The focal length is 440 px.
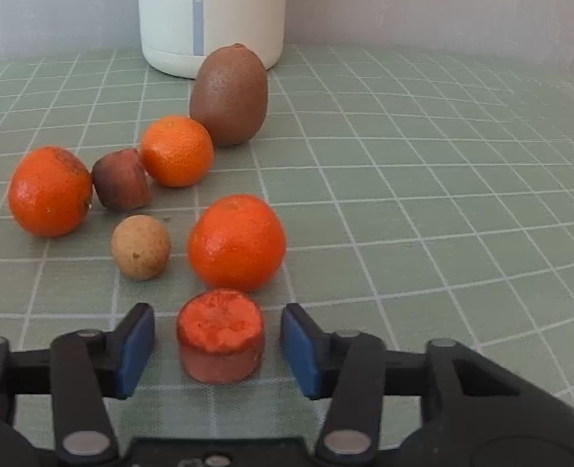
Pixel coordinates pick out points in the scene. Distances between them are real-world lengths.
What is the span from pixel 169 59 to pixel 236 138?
13.4 centimetres

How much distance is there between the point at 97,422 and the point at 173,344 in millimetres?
100

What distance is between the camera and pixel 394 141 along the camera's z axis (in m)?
0.294

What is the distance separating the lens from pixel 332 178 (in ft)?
0.825

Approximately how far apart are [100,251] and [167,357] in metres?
0.066

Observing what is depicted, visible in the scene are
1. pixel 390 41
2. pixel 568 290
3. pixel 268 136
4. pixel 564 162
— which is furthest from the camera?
pixel 390 41

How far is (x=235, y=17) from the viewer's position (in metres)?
0.310

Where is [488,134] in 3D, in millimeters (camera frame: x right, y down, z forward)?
(164, -76, 324)

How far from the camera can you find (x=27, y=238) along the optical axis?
0.189 metres

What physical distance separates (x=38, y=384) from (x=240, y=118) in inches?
7.55

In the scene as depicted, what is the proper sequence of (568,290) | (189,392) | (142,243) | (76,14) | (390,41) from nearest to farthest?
(189,392), (142,243), (568,290), (76,14), (390,41)

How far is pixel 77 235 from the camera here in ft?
0.638

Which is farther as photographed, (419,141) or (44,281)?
(419,141)

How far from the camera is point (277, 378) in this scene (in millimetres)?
152

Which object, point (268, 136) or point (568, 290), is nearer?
point (568, 290)

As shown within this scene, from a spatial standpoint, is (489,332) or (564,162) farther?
(564,162)

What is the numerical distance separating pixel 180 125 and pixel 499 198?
19.5cm

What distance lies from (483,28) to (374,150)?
0.344 m

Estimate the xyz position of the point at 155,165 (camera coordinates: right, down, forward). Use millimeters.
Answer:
(-66, -34, 213)

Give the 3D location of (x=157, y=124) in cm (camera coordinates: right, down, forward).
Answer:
(-6.6, -5.6, 21.6)

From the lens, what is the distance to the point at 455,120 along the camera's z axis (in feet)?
1.097

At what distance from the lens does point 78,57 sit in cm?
37.4

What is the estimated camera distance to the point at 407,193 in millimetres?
247
